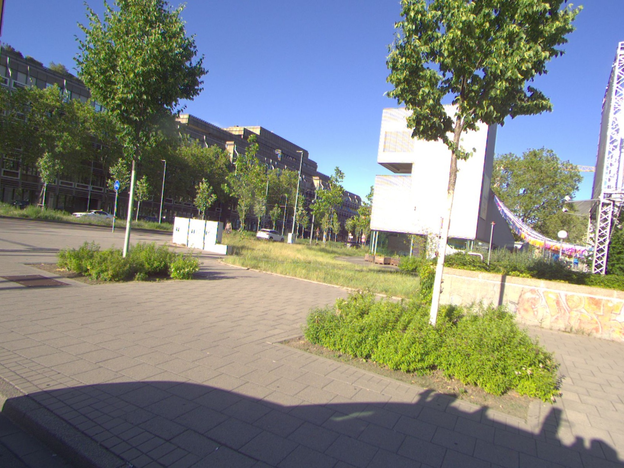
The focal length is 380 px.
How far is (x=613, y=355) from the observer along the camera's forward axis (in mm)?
5801

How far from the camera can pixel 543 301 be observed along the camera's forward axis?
7612 millimetres

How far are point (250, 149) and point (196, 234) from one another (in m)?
9.09

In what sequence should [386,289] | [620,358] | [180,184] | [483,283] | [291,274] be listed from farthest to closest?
1. [180,184]
2. [291,274]
3. [386,289]
4. [483,283]
5. [620,358]

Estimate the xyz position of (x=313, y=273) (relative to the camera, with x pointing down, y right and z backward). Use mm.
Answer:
(1154, 54, -11723)

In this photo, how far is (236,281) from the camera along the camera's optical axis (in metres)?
9.34

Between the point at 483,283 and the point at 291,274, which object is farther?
the point at 291,274

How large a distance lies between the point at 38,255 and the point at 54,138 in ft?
158

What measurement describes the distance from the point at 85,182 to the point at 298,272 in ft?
226

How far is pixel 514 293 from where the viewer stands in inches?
312

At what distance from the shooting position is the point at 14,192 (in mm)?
62069

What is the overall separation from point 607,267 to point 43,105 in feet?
200

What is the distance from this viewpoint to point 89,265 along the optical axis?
7908 mm

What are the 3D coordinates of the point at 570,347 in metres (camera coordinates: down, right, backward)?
(1.81, 4.30, -6.10)

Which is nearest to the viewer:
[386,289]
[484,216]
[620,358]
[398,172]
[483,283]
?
[620,358]

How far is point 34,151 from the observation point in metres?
50.9

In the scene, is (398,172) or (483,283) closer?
(483,283)

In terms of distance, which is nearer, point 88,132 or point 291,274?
point 291,274

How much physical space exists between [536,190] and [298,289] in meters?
66.9

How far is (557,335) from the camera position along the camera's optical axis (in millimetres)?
6982

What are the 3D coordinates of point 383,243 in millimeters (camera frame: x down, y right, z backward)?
(1207, 9182, -48700)

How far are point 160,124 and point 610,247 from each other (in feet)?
51.5

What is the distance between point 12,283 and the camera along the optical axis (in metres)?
6.80
